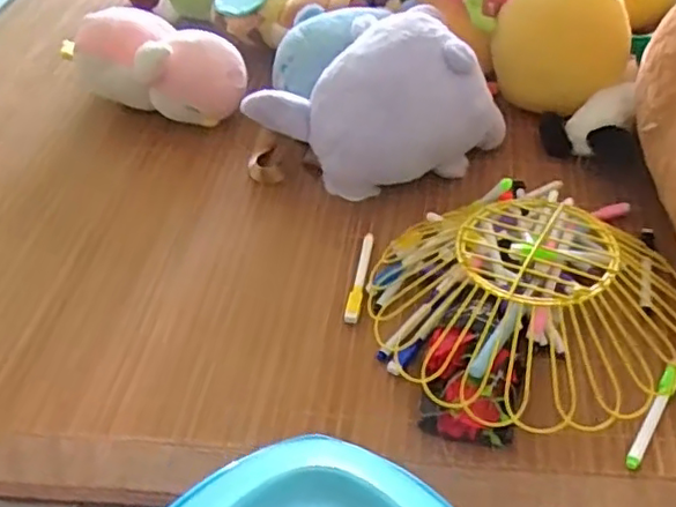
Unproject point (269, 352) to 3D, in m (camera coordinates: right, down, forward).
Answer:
(-0.060, 0.089, 0.627)

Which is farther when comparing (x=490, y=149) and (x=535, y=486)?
(x=490, y=149)

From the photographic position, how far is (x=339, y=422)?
1.870ft

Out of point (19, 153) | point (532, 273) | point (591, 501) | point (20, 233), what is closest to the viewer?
point (591, 501)

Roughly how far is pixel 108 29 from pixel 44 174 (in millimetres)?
190

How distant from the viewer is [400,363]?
59.2 centimetres

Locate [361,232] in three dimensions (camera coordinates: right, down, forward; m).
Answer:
(0.025, -0.022, 0.730)

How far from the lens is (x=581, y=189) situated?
768 mm

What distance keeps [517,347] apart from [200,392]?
269mm

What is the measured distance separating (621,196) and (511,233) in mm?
190

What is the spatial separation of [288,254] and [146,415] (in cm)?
21.1

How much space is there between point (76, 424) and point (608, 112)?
2.027 feet

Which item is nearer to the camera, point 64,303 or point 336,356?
point 336,356

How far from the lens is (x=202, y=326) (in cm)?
65.1

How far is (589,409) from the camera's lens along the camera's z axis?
554 millimetres

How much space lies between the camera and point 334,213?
76.0 cm

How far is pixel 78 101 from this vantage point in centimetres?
93.9

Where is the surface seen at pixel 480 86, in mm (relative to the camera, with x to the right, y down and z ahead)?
(150, -176, 727)

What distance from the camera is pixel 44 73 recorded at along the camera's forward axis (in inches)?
39.64

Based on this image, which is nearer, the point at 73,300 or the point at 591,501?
the point at 591,501

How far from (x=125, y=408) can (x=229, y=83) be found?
16.42 inches

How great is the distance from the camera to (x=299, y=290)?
673mm

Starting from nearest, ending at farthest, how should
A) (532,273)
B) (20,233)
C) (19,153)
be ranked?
(532,273), (20,233), (19,153)
